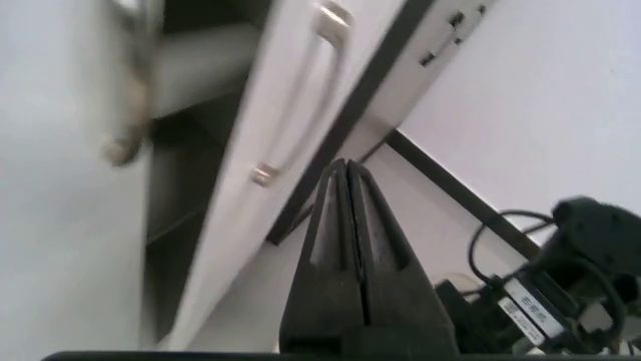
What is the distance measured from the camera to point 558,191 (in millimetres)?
966
